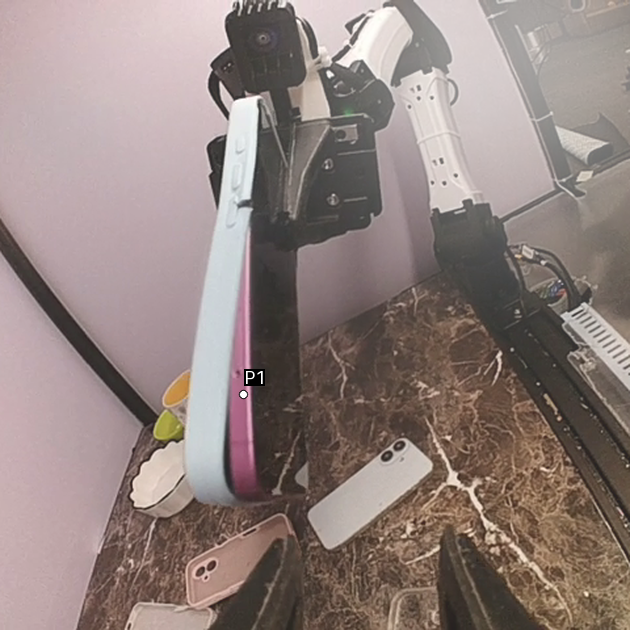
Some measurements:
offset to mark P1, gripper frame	Left 3.3cm, up 2.2cm, forward 3.3cm.
